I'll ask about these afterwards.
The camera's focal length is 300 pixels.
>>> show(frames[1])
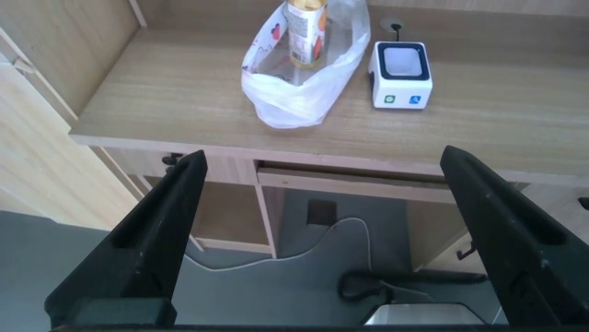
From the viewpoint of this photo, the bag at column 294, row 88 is 466 mm away.
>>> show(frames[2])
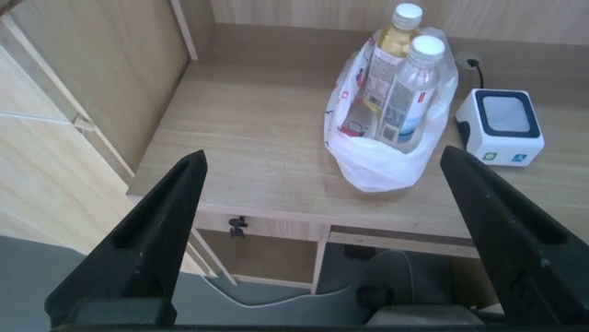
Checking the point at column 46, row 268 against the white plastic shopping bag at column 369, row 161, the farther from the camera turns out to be the point at column 46, row 268.
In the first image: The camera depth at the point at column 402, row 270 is 1112 mm.
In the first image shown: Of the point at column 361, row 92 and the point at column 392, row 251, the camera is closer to the point at column 361, row 92.
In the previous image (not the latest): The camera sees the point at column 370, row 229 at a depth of 1199 mm.
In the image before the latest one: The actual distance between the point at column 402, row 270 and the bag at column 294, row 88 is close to 900 mm.
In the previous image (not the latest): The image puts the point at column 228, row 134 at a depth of 536 mm.
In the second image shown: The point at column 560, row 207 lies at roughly 459 mm from the camera.
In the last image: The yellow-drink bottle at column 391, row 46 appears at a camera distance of 459 mm.
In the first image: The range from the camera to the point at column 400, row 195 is 617 mm.
